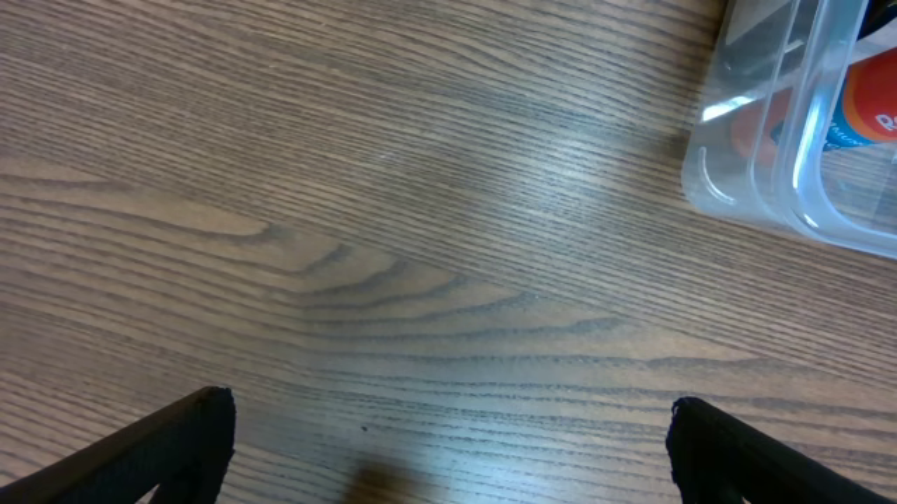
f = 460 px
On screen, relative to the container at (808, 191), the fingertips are lower.
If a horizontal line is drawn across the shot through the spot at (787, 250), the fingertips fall below it.
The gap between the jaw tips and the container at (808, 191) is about 11.1 centimeters.
